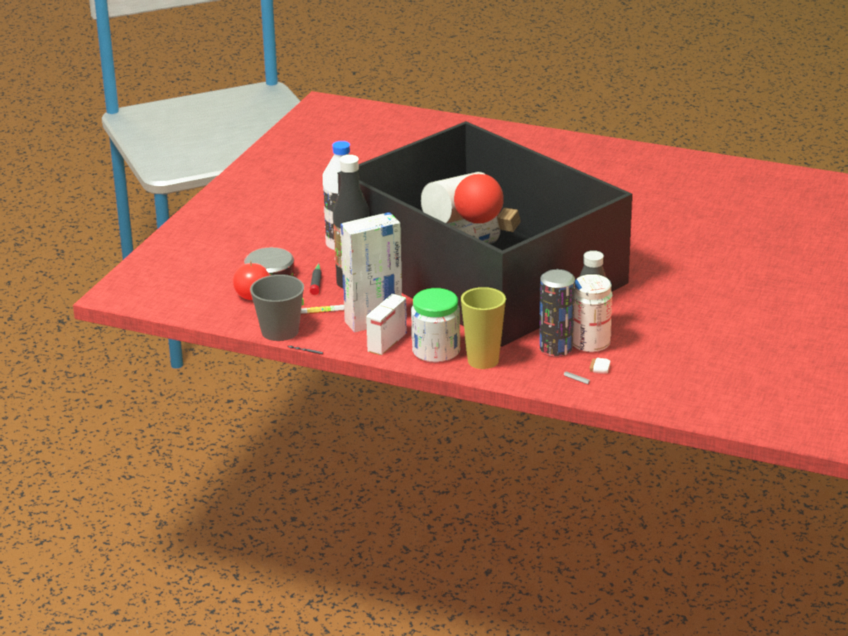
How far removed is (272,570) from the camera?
3554 millimetres

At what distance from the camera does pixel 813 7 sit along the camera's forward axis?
599.4 cm

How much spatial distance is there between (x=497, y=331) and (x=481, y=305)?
58 millimetres

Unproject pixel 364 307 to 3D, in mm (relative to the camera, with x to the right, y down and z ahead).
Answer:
(-96, -17, 3049)

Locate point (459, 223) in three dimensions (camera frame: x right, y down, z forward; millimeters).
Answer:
(60, -163, 3229)

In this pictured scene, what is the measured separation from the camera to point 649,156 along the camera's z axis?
361.5 cm

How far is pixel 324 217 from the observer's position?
3416 millimetres

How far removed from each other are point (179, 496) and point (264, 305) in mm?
880

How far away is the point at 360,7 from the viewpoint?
605.4cm

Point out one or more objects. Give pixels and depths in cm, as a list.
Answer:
- box (369, 266): 301.5 cm
- marker (315, 281): 318.0 cm

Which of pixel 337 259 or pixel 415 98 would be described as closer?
pixel 337 259

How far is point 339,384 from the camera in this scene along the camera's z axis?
4111mm

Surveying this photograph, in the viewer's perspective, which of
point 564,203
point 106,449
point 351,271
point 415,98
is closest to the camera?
point 351,271

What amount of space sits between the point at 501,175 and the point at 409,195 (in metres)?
0.167

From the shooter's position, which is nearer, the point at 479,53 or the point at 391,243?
the point at 391,243

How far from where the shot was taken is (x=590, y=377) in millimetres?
2937

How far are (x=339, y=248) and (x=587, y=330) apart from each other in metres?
0.458

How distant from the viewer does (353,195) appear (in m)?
3.107
